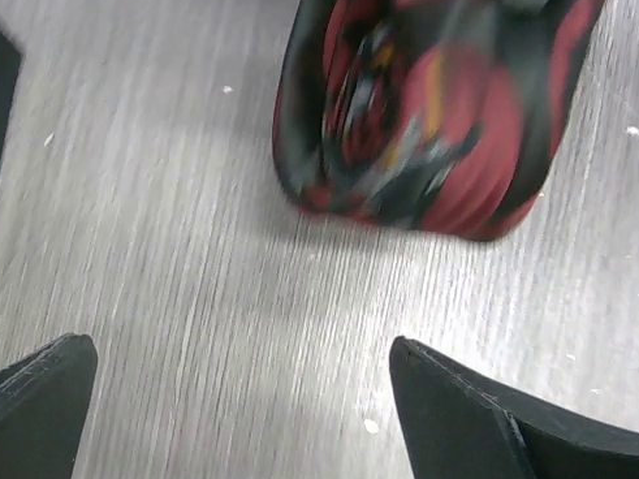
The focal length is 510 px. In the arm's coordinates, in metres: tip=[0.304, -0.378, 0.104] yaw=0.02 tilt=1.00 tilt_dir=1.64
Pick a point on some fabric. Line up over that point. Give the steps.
Fabric: at (427, 87)
Spot straight below the gripper: (258, 348)
Offset right in the image ≈ 0.048 m
Offset up in the image ≈ 0.065 m
Image right, in the arm's axes = (cos(yaw), sin(yaw)) = (cos(0.02), sin(0.02)) = (1.000, 0.020)
Image up, in the arm's axes = (-sin(yaw), cos(yaw)) = (-0.020, 1.000)
Move = offset right × image right + offset up × image up = 0.048 × (1.000, 0.020) + 0.065 × (-0.020, 1.000) = (0.047, 0.066) m
New position = tip + move = (0.304, -0.378) + (0.047, 0.066) = (0.351, -0.312) m
Distance to move = √(0.047² + 0.066²) = 0.081 m
Lined up before moving (within 0.02 m)? 0.081 ≥ 0.02, so no
